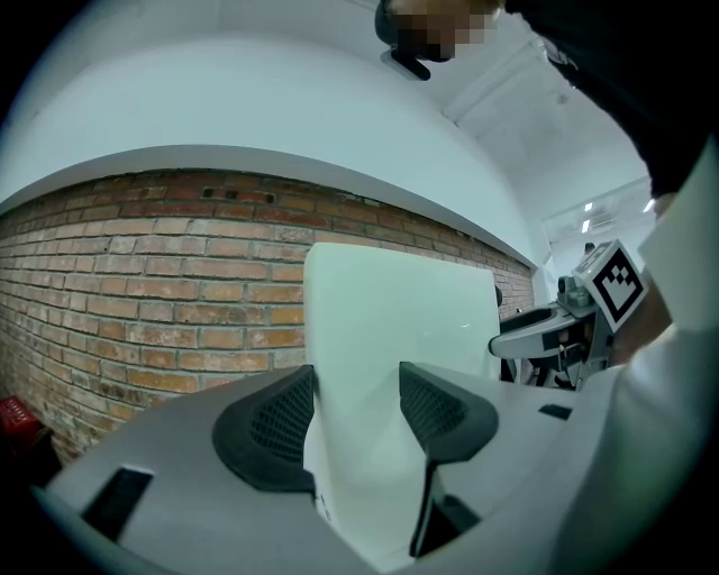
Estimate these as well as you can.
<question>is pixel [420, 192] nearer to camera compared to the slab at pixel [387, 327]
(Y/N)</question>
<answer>N</answer>
